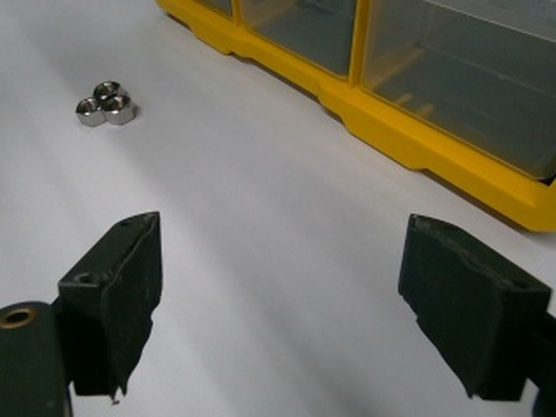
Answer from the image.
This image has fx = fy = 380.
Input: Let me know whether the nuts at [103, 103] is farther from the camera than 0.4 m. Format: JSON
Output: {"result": false}
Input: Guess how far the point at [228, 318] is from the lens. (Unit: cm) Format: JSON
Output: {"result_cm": 17.9}
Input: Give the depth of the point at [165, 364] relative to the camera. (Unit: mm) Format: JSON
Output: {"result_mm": 167}
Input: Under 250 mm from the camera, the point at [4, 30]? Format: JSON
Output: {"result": false}
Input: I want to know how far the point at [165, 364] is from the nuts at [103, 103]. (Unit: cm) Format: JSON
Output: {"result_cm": 19.9}
